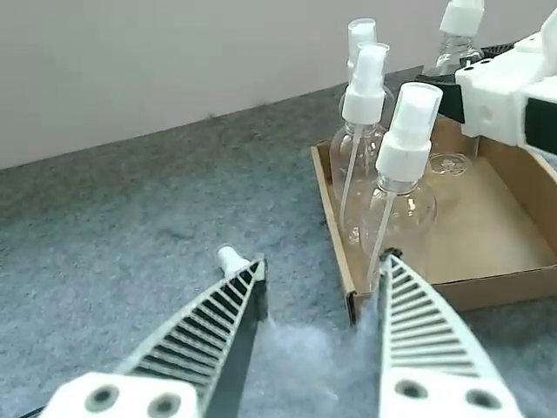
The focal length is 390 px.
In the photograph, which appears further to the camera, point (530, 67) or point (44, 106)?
point (44, 106)

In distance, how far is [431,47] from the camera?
1.516 ft

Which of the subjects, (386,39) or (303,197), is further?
(386,39)

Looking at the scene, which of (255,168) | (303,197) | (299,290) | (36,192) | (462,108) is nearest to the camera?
(462,108)

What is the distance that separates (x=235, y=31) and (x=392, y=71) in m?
0.192

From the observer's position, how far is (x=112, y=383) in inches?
3.00

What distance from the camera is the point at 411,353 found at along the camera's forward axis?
0.282 ft

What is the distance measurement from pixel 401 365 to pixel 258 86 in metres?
0.423

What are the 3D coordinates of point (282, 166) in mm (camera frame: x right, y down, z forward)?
(4, -41, 387)

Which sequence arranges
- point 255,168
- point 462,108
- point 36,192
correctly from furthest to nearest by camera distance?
point 36,192 → point 255,168 → point 462,108

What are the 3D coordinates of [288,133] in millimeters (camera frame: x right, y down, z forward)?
(11, -81, 425)

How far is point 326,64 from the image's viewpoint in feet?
1.501

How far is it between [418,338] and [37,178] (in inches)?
18.97

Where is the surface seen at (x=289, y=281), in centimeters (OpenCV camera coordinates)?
(0.8, 5.4, 28.9)

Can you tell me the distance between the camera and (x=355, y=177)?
259 millimetres

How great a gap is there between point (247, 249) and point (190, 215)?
0.075 metres

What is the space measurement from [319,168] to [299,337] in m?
0.130

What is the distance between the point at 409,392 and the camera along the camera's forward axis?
0.075 metres

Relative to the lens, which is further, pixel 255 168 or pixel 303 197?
pixel 255 168

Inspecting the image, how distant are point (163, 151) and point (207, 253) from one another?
175 millimetres

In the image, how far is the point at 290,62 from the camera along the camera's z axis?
1.479 ft

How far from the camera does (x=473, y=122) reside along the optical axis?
0.219 meters

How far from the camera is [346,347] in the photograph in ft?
0.786
